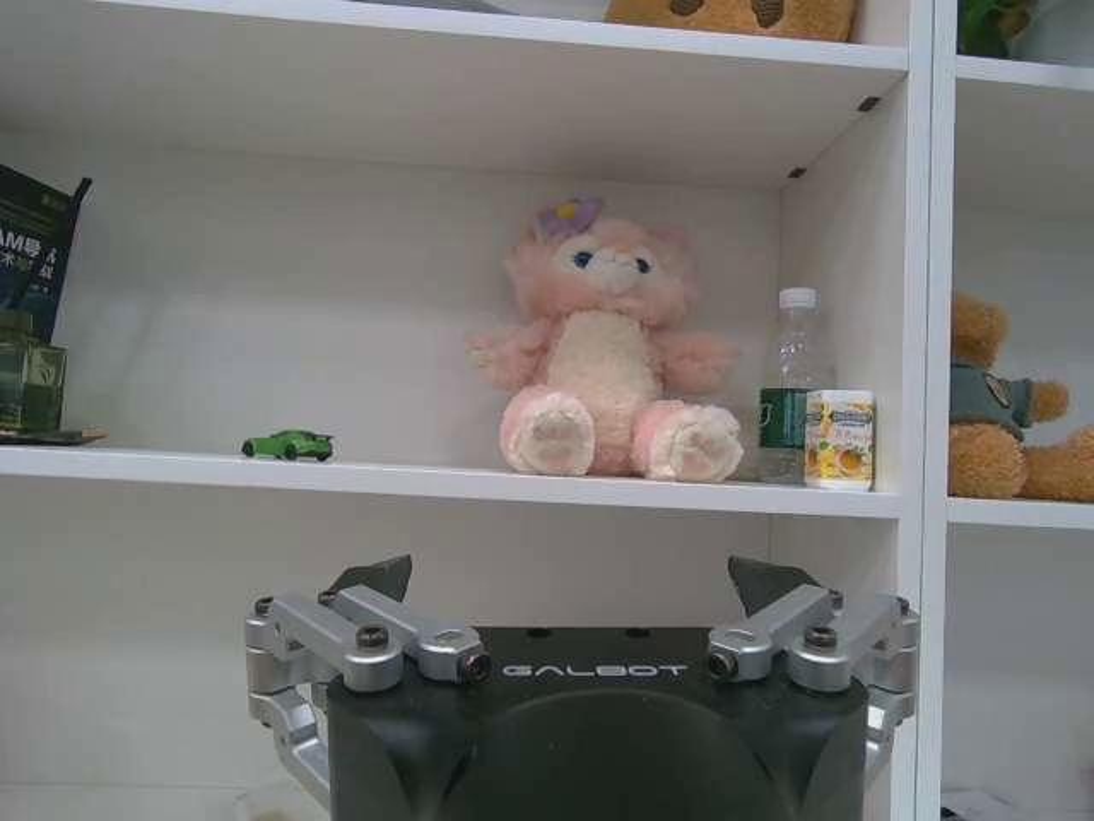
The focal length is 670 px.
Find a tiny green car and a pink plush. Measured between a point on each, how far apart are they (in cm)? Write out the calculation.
Tiny green car: pixel (291, 445), depth ≈ 54.3 cm
Pink plush: pixel (594, 360), depth ≈ 58.9 cm
Difference across the image ≈ 26.0 cm
Depth difference = 58.9 − 54.3 = 4.6 cm
Straight-line distance = √(difference across the image² + depth difference²) = √(26.0² + 4.6²) = 26.4 cm
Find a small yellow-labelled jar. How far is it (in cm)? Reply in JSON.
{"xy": [838, 414], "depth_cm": 53.2}
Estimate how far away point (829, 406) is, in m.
0.533
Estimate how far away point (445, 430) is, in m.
0.716
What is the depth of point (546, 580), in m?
0.714
